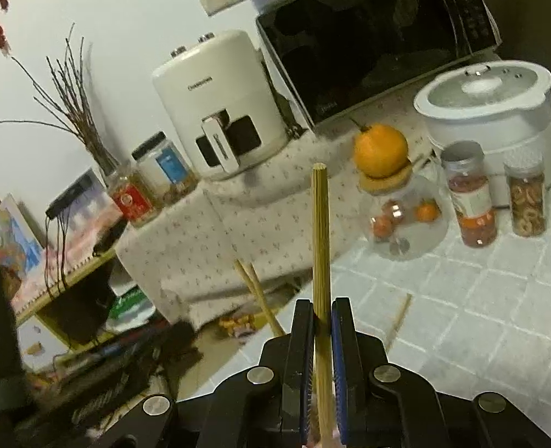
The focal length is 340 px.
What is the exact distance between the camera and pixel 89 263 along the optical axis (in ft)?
2.705

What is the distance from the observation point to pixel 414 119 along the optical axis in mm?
653

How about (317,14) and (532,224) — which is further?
(317,14)

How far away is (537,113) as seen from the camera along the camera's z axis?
1.099ft

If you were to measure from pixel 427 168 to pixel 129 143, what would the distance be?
825 mm

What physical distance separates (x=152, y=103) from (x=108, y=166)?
222 mm

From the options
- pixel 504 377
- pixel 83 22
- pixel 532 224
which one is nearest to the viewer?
pixel 504 377

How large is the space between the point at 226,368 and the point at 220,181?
399 mm

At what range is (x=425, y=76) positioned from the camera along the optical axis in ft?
1.879

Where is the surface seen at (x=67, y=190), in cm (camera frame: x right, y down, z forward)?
(-70.4, -10.9, 97.8)

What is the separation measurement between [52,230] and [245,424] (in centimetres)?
116.4

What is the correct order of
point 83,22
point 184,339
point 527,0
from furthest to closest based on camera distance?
point 83,22 > point 527,0 > point 184,339

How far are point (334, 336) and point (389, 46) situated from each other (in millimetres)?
603

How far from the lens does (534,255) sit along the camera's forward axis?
0.351 m

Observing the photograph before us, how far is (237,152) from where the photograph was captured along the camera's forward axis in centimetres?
69.0

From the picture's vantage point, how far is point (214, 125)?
2.008 ft

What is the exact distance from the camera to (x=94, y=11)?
734 mm

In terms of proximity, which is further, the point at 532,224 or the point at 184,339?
the point at 532,224

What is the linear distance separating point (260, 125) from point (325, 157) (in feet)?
0.497

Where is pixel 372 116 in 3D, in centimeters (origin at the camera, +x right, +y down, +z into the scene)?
(19.6, -22.2, 64.9)

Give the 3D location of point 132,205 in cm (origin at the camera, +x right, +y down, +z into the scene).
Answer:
(-34.2, -4.4, 75.4)

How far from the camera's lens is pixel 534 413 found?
0.218 metres

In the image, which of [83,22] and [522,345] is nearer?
[522,345]
